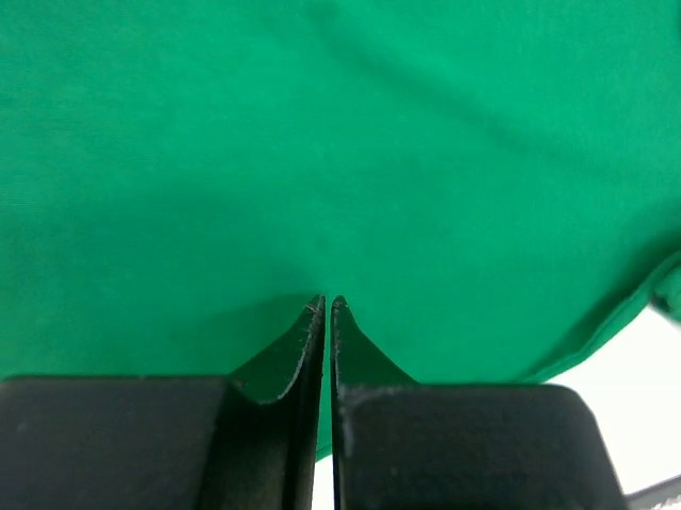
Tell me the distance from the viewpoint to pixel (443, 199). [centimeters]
17.4
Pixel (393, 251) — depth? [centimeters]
17.3
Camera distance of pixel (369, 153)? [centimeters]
16.2
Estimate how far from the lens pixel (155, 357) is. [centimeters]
15.4
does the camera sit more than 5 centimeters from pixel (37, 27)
Yes
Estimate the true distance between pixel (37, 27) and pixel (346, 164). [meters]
0.106
